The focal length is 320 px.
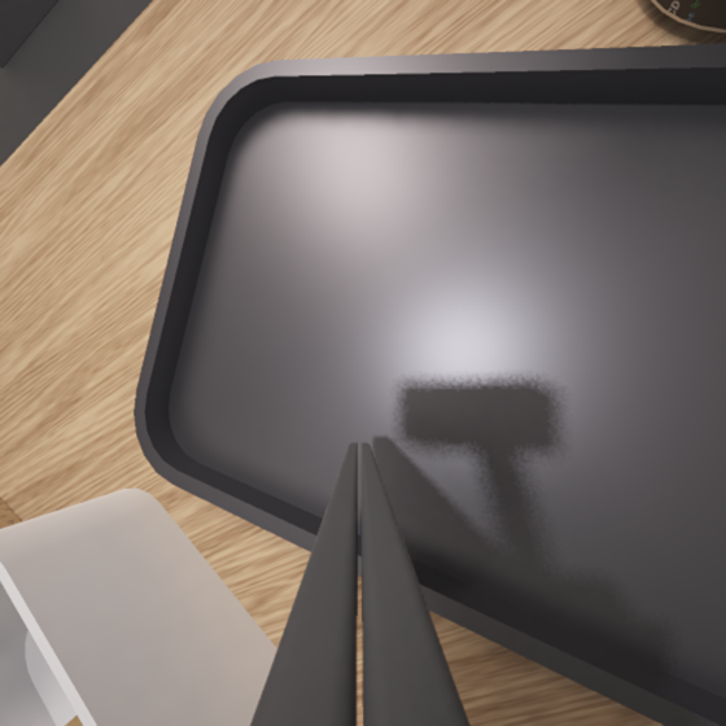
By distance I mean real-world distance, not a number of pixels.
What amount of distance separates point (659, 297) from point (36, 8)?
2.770m

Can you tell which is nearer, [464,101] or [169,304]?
[464,101]

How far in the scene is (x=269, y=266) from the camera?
14.9cm

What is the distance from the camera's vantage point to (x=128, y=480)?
0.565 feet

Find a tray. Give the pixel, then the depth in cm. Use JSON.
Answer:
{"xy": [473, 340], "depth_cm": 12.1}

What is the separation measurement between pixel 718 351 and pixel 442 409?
0.281 ft

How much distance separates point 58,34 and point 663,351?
2638mm

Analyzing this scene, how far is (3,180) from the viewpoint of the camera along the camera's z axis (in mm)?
219

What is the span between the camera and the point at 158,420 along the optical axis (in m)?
0.156

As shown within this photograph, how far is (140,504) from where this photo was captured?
15.8 cm

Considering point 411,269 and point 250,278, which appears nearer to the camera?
point 411,269

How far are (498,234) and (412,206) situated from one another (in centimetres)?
3.5

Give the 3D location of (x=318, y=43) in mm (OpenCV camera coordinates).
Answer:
(-21, -150, 150)

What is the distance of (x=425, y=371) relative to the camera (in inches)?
4.93

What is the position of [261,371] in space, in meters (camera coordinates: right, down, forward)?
(-0.047, 0.004, 0.147)

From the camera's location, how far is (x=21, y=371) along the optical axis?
203mm

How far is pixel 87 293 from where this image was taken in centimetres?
18.9

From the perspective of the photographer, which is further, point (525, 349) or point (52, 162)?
point (52, 162)
